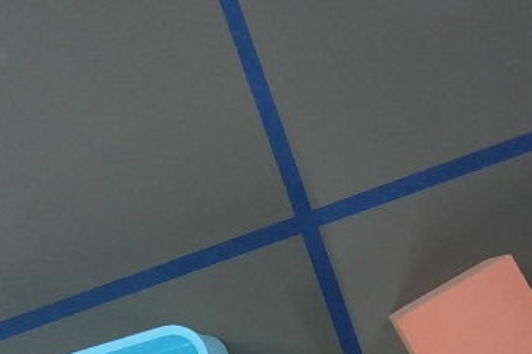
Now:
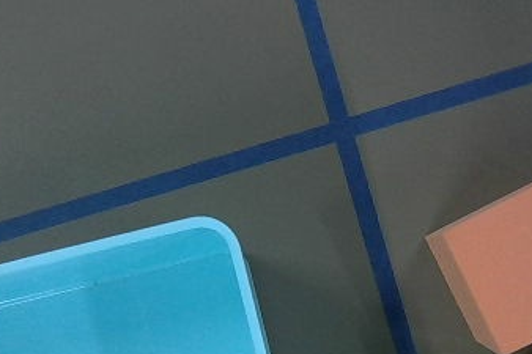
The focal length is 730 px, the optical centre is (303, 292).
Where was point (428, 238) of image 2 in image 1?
[392, 317]
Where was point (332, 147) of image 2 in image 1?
[298, 237]
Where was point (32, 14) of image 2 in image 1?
[20, 134]
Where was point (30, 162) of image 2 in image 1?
[24, 267]
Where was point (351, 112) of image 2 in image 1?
[314, 205]
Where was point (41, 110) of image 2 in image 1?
[32, 219]
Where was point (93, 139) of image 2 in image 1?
[80, 243]
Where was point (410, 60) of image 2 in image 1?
[364, 156]
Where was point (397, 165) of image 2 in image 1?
[359, 252]
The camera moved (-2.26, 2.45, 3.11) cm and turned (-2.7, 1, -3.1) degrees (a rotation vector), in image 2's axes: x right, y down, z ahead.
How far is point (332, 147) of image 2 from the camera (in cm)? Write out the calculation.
Same point in image 1: (298, 237)
Lens distortion: small
Corrected for the turn = (298, 237) rotated by (2.7, -1, 3.1) degrees = (289, 202)
Shift in y = 202 - 147 = 55 px
Pixels from centre = 202 - 292 = -90 px
Depth = (focal length * move down - pixels from centre * move ahead) / shift = (730 * 2.45 - (-90) * 3.11) / 55 = (1788.5 - (-279.9)) / 55 = 2068.4 / 55 = 37.6 cm
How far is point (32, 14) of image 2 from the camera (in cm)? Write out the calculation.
Same point in image 1: (20, 134)
Lens distortion: small
Corrected for the turn = (20, 134) rotated by (2.7, -1, 3.1) degrees = (12, 81)
Shift in y = 81 - 14 = 67 px
Pixels from centre = 81 - 292 = -211 px
Depth = (focal length * move down - pixels from centre * move ahead) / shift = (730 * 2.45 - (-211) * 3.11) / 67 = (1788.5 - (-656.21)) / 67 = 2444.71 / 67 = 36.5 cm
